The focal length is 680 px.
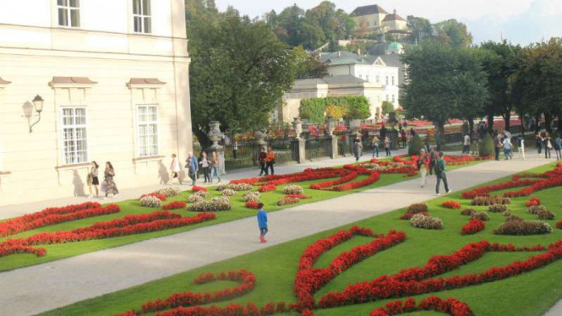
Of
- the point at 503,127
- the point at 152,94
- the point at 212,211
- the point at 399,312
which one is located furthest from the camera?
the point at 503,127

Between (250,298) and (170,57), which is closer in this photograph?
(250,298)

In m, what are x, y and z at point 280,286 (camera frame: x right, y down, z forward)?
(-0.02, 2.39, 12.66)

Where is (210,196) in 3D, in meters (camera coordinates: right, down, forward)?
(-2.68, 1.45, 25.61)

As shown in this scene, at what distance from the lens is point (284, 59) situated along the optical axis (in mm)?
45969

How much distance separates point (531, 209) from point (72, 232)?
1304 cm

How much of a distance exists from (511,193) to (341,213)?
6.54 metres

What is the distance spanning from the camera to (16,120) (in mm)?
25234

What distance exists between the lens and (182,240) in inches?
697

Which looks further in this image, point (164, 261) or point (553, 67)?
point (553, 67)

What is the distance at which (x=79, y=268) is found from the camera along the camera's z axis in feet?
48.7

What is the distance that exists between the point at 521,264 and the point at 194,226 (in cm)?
971

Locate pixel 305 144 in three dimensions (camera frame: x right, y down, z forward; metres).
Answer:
(1.47, -0.79, 40.75)

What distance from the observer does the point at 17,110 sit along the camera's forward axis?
2530 cm

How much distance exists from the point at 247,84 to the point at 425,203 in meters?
23.1

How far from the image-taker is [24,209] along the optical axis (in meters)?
24.0

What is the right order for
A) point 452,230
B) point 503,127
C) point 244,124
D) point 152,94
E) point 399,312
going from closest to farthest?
point 399,312 < point 452,230 < point 152,94 < point 244,124 < point 503,127

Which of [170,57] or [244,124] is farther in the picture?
[244,124]

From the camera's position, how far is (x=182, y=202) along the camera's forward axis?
23.6 metres

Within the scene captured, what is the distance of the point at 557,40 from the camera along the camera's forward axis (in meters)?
47.8

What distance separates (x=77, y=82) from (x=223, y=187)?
718 centimetres

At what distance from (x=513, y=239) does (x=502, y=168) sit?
17990 mm

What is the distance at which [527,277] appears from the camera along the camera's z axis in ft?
40.9
